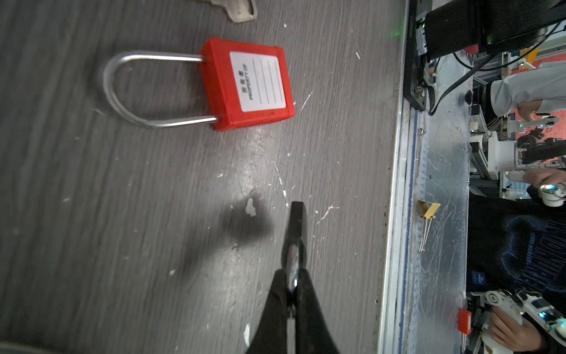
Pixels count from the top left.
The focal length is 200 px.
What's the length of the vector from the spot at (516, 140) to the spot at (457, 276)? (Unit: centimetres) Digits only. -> 55.9
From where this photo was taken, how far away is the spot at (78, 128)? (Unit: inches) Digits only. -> 3.0
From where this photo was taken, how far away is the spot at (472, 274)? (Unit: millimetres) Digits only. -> 704
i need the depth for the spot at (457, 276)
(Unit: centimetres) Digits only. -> 51.2
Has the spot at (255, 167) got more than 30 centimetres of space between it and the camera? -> Nope.
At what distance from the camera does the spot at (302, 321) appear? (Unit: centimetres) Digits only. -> 6.3
